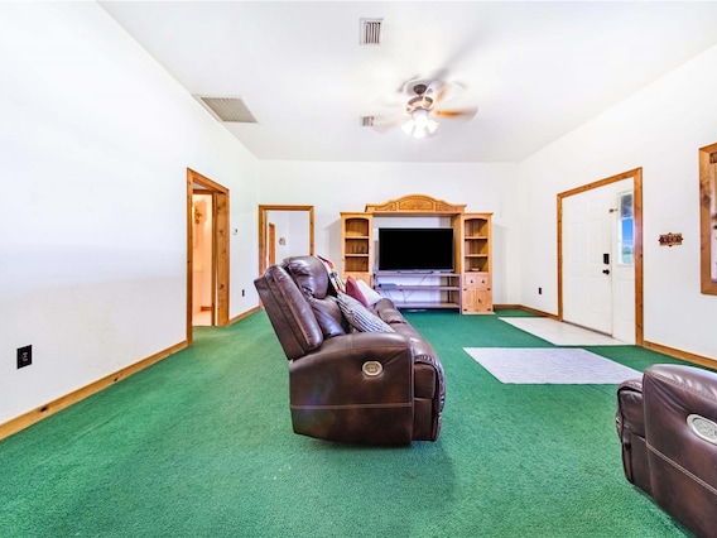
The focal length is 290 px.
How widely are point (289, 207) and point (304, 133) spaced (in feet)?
5.03

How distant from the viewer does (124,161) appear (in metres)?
2.32

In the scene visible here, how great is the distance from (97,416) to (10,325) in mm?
691

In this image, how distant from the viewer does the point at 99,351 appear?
2091 millimetres

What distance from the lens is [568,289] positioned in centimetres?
419

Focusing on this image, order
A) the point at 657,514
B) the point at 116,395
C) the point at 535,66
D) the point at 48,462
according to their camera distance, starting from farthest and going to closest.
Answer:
the point at 535,66, the point at 116,395, the point at 48,462, the point at 657,514

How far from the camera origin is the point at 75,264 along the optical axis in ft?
6.30

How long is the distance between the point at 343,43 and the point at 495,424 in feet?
9.68

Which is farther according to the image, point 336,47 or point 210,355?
point 210,355

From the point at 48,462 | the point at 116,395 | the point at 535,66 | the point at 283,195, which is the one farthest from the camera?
the point at 283,195

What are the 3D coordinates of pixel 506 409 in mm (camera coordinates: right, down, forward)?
(943, 895, 1813)

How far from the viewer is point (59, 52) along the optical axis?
183cm

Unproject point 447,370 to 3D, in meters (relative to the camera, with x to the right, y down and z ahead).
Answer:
(0.76, 0.87, 2.45)

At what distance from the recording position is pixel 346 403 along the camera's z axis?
137 cm

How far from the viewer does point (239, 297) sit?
177 inches

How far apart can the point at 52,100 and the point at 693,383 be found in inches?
132

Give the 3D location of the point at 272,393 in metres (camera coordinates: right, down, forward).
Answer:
(-0.62, 0.90, 2.07)

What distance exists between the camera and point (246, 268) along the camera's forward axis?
15.6 ft

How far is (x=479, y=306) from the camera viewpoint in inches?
195

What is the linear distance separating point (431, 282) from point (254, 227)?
133 inches

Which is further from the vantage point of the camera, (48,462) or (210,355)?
(210,355)

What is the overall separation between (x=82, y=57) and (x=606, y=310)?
5.60 metres

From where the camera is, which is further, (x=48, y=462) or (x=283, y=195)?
(x=283, y=195)
